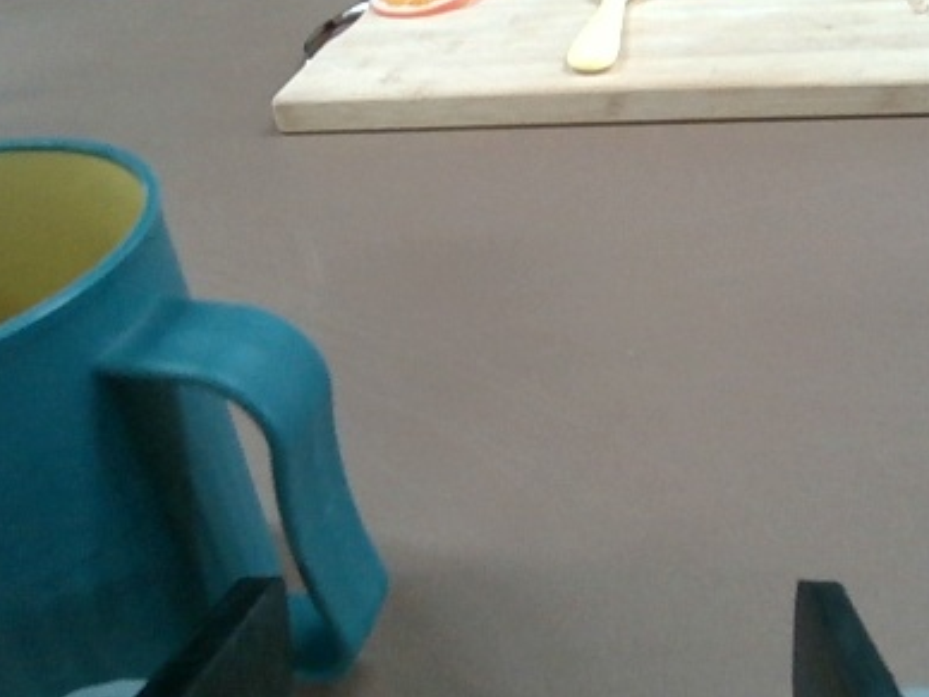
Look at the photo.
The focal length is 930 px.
The cup doesn't move. Which way, right or left, does the cutting board at pixel 817,27 need to travel in the image to reach it? Answer: left
The cup doesn't move, so does the cutting board at pixel 817,27 have to travel farther from the camera or closer to the camera to get to it? Answer: closer
Up or down: which image direction moves the gripper away from the cutting board at pixel 817,27? Answer: down
